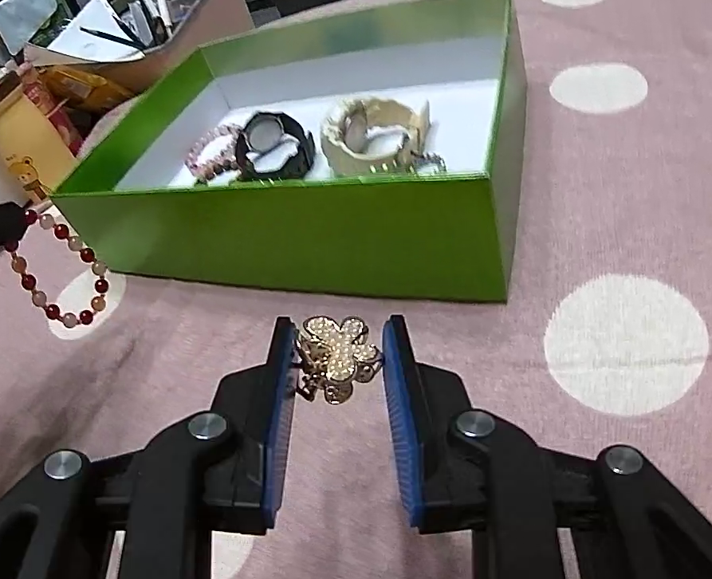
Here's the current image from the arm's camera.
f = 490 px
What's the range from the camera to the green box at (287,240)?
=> 223 mm
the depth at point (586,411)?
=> 172 mm
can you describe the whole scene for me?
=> a black two-finger gripper with blue pads is around a gold flower-shaped piece of jewelry with small pearl-like beads, over a pink cloth with white dots. behind it is an open green box with a white inside, holding a black watch, a cream-colored watch and a beaded bracelet. off to the left there's another beaded bracelet in reds and oranges, with some clutter in the back corner.
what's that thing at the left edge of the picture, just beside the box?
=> a red and orange beaded bracelet
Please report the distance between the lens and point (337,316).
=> 241 mm
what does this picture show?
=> a robot gripper at a gold flower-shaped ornament in front of an open green box of watches and jewelry on a pink polka dot cloth.
